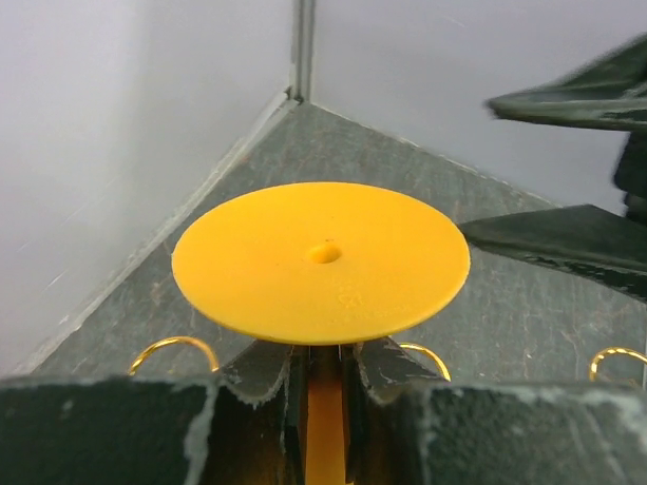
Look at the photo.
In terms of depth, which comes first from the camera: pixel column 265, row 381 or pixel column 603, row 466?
pixel column 603, row 466
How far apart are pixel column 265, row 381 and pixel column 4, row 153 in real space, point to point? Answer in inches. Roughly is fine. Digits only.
16
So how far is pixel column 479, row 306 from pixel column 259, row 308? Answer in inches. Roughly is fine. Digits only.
23
